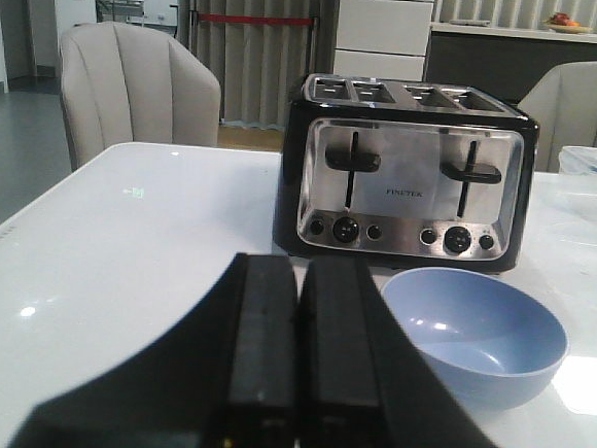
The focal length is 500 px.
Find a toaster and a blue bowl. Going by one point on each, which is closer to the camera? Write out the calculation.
Toaster: pixel (405, 174), depth ≈ 50.2 cm
Blue bowl: pixel (493, 345), depth ≈ 41.1 cm
Compare the depths: 41.1 < 50.2
Answer: blue bowl
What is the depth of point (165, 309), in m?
0.445
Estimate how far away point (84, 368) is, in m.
0.371
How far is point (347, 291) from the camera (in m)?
0.099
